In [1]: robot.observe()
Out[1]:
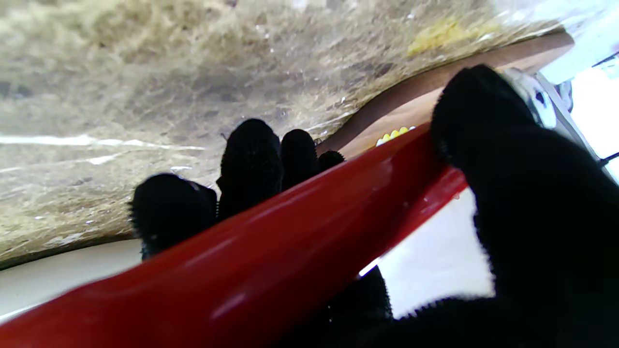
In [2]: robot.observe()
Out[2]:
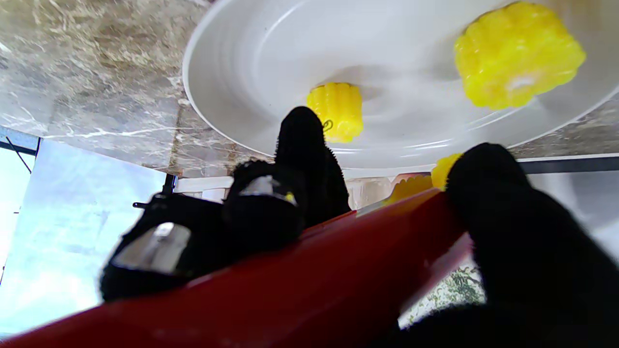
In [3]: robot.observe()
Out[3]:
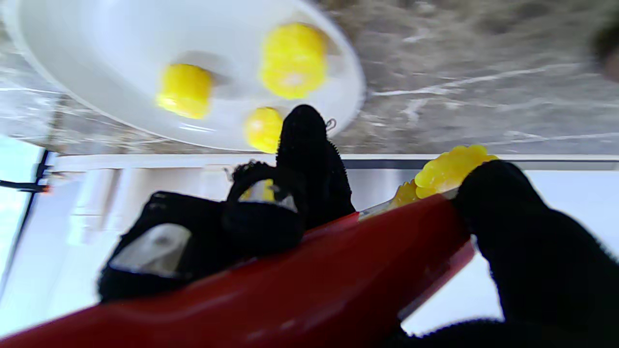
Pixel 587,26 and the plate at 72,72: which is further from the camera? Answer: The plate at 72,72.
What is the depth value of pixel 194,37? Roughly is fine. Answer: Roughly 199 mm.
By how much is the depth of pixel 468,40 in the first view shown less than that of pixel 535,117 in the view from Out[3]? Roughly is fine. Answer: 141 mm.
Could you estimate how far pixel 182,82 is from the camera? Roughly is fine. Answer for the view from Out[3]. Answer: Roughly 223 mm.
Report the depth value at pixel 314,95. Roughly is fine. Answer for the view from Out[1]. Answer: Roughly 143 mm.
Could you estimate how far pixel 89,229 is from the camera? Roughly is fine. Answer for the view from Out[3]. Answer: Roughly 650 mm.
